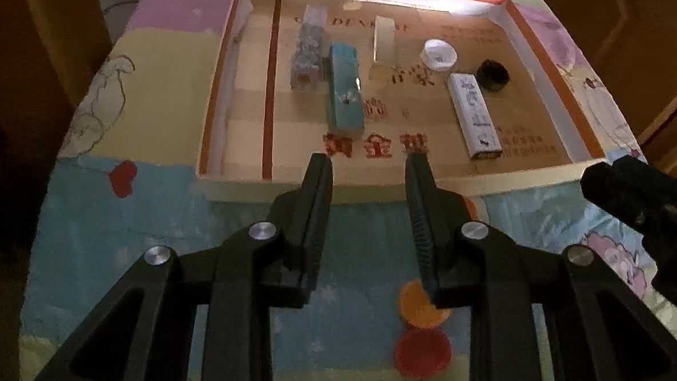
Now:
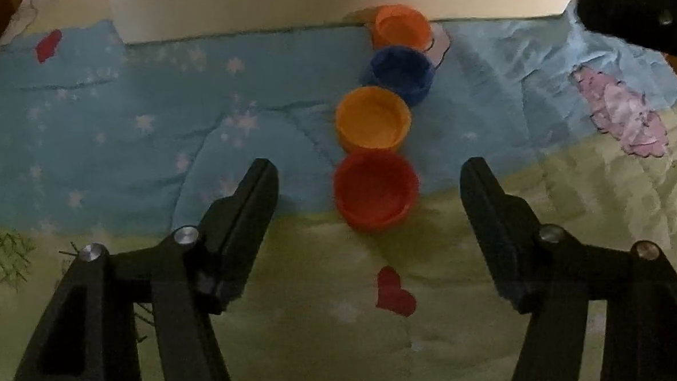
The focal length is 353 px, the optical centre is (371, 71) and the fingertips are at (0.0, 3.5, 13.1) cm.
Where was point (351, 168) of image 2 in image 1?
[406, 341]
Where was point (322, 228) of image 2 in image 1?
[380, 374]
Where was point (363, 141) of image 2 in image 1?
[417, 320]
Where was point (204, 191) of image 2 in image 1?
[296, 354]
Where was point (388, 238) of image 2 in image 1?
out of view
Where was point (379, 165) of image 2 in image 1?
[427, 339]
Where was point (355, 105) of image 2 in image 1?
[414, 292]
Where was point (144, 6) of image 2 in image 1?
[231, 186]
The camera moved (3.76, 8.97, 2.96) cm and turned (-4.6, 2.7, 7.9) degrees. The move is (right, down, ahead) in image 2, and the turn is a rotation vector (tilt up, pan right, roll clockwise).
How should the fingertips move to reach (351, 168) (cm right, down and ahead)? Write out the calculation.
Same point in image 1: (406, 341)
Lens distortion: too large to triangulate
Depth ≈ 12.5 cm
Right of the camera = (x − centre x) × depth / focal length = (351 − 371) × 12.5 / 353 = -0.7 cm
Down from the camera = (y − centre y) × depth / focal length = (168 − 71) × 12.5 / 353 = 3.4 cm
Offset = (right, down, depth) − fingertips = (-0.7, 3.4, 12.5) − (0.0, 3.5, 13.1) = (-0.7, -0.1, -0.6) cm
Would closing now pinch that exact spot? yes
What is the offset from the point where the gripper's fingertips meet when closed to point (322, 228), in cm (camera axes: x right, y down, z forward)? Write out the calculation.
Same point in image 1: (380, 374)
Lens distortion: too large to triangulate
Depth ≈ 11.8 cm
Right of the camera ≈ -1.8 cm
Down from the camera ≈ 5.7 cm
Offset = (right, down, depth) − fingertips = (-1.8, 5.7, 11.8) − (0.0, 3.5, 13.1) = (-1.8, 2.2, -1.3) cm
Would closing now pinch that exact spot? maybe
